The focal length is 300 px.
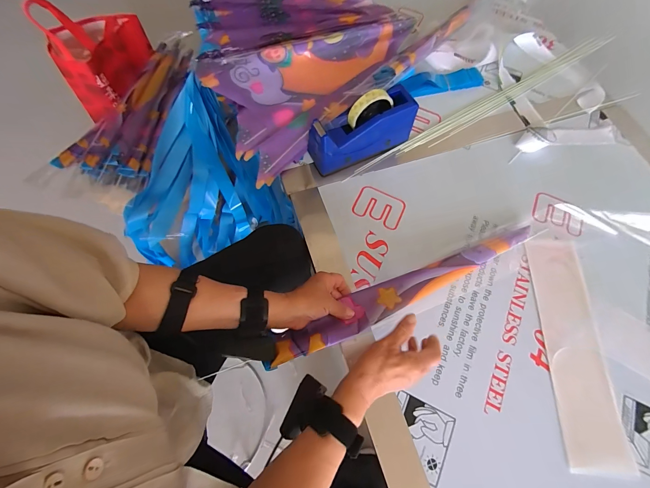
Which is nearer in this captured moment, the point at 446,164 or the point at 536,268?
the point at 536,268

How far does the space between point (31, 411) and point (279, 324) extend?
10.11 inches

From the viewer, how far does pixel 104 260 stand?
0.302 metres

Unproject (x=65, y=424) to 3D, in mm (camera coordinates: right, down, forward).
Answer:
(-163, 113, 188)

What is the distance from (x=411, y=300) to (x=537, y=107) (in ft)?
1.835

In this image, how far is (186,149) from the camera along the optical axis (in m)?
0.810

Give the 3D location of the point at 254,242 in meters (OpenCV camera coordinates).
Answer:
(-0.125, -0.003, 0.529)

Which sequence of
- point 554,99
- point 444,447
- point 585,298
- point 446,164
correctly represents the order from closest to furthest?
point 444,447, point 585,298, point 446,164, point 554,99

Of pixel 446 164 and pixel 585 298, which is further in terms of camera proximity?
pixel 446 164

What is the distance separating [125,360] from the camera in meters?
0.253

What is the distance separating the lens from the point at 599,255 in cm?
54.5

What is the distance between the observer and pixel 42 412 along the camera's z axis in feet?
0.586

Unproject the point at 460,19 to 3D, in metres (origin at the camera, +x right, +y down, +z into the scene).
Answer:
(0.322, -0.534, 0.715)

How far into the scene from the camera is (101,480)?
0.193 metres

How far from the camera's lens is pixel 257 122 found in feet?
2.012

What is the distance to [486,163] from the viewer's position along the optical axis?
2.022 ft

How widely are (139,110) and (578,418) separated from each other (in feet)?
3.784

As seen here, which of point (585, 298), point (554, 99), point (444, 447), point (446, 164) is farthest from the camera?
point (554, 99)

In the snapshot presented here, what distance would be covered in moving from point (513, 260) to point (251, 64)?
0.659m

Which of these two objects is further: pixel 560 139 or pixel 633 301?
pixel 560 139

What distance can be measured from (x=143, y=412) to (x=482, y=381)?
0.456 m

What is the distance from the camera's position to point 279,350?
40.8 cm

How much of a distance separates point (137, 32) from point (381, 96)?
87.8 centimetres
